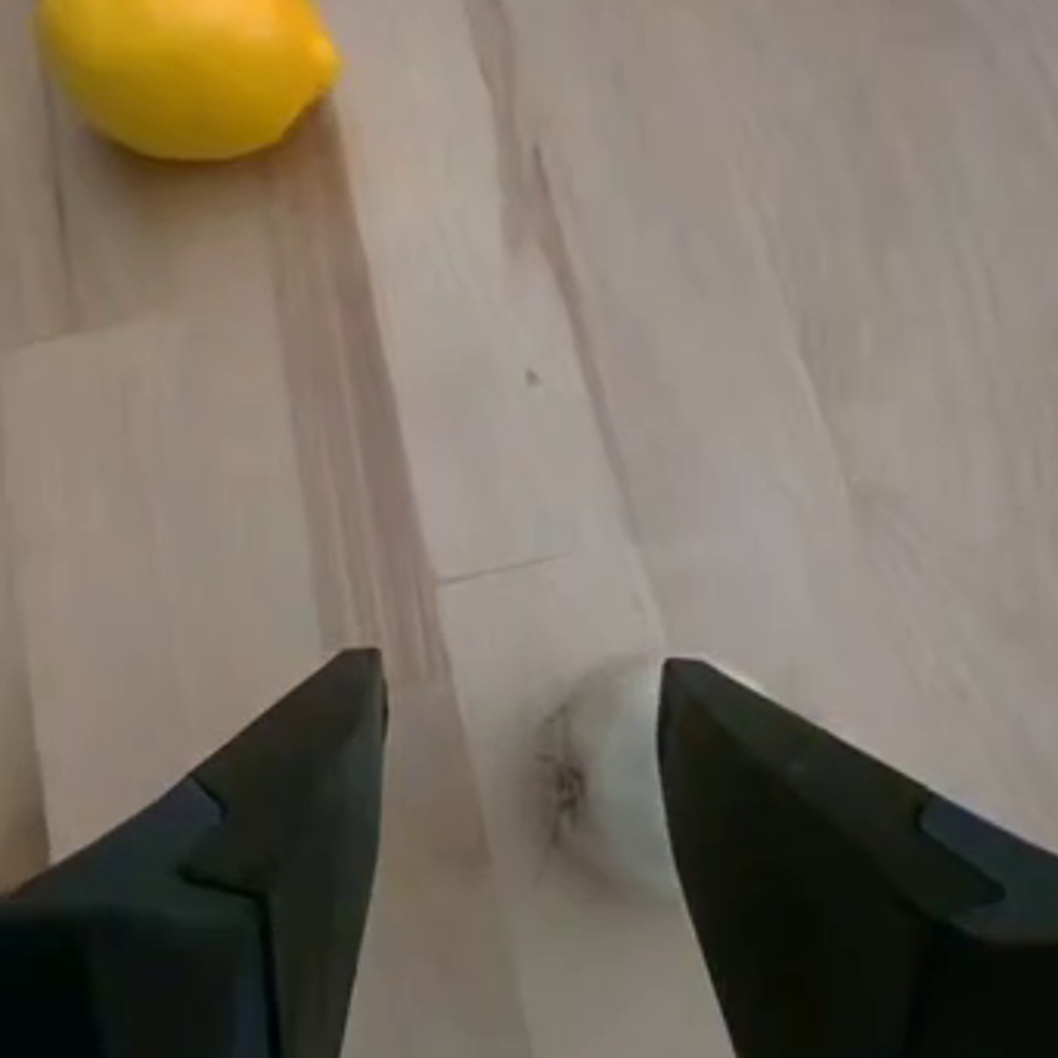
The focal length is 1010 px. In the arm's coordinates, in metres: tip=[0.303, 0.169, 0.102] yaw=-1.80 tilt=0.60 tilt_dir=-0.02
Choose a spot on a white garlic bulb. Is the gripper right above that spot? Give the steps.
White garlic bulb: pixel (622, 792)
Where the gripper would land: (559, 723)
Gap right in the picture: about 0.013 m
Gap up in the picture: about -0.015 m
Picture right, in the arm's axes = (cos(yaw), sin(yaw)) = (cos(-1.80), sin(-1.80)) = (-0.227, -0.974)
Picture up, in the arm's axes = (-sin(yaw), cos(yaw)) = (0.974, -0.227)
Move = gap right * picture right + gap up * picture up = 0.013 * (-0.227, -0.974) + (-0.015) * (0.974, -0.227) = (-0.018, -0.009) m
Goal = tip + move = (0.303, 0.169) + (-0.018, -0.009) = (0.285, 0.160) m
Distance to move = sqrt((-0.018)^2 + (-0.009)^2) = 0.02012 m
Lined up (within 0.02 m)? 0.02012 >= 0.02, so no
